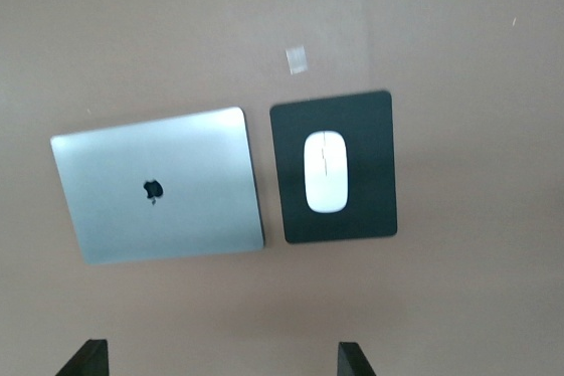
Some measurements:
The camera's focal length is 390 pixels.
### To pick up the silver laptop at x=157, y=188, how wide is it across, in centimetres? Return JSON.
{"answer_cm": 21.0}

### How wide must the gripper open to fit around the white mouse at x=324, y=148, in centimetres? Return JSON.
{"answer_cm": 5.9}

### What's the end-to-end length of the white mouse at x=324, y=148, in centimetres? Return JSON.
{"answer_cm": 11.7}

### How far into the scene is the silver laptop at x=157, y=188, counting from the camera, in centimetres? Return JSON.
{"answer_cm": 58.8}

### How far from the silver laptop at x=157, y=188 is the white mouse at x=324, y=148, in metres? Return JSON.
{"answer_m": 0.253}

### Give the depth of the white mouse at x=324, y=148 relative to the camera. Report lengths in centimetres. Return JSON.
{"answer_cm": 54.3}

